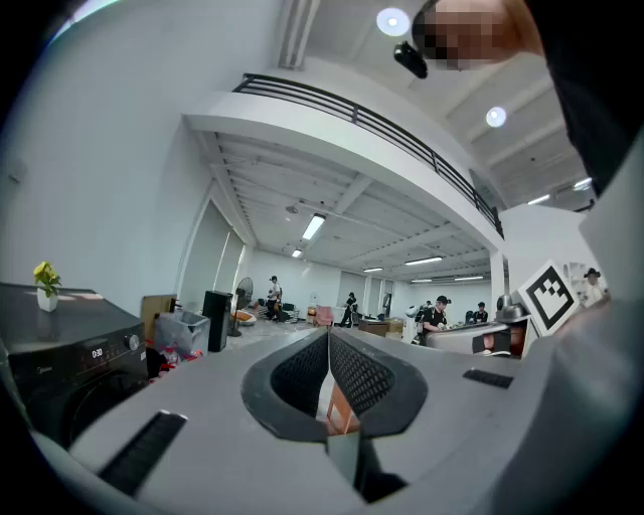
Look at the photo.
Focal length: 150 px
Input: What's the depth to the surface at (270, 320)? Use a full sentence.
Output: The camera sees the surface at (270, 320) at a depth of 511.3 cm.
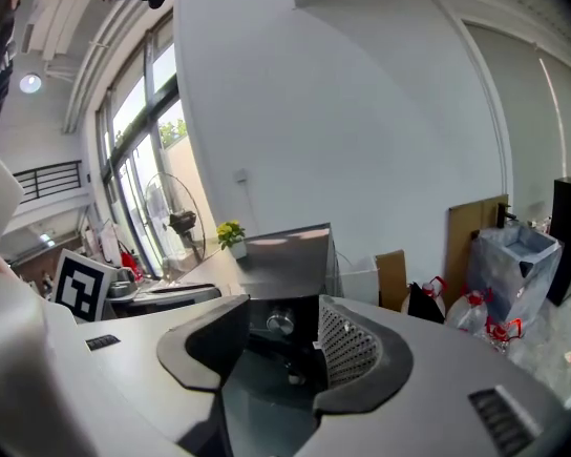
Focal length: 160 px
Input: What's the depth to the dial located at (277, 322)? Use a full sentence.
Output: The camera sees the dial located at (277, 322) at a depth of 32.8 cm.
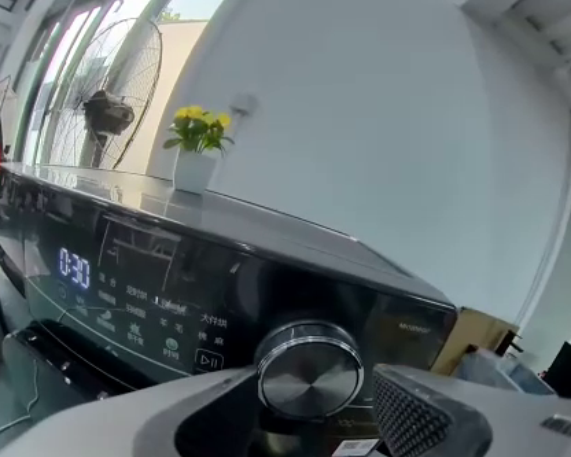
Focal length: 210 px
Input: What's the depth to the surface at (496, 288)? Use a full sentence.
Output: The camera sees the surface at (496, 288) at a depth of 78.3 cm.
